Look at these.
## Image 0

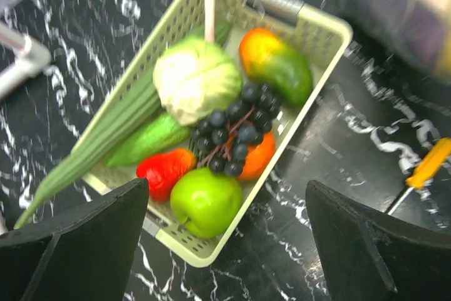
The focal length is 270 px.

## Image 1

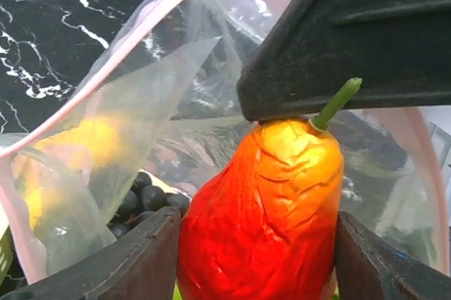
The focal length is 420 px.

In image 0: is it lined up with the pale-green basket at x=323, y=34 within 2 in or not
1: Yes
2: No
2

